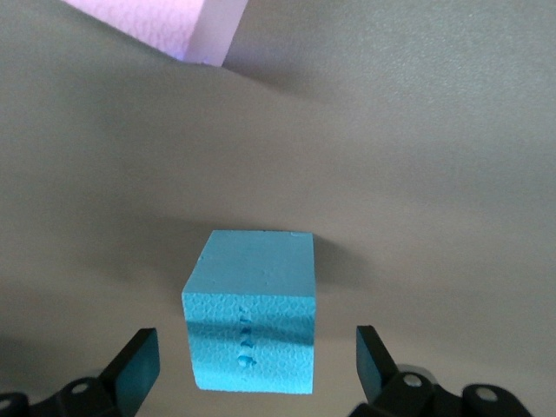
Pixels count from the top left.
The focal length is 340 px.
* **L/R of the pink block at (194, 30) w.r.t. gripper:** Left.
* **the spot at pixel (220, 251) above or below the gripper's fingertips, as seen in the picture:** Above.
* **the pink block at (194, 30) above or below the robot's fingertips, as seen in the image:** Above.
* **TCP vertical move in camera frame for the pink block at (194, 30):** Up.
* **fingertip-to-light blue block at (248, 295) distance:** 0.031 m.
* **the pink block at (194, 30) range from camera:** 0.105 m.
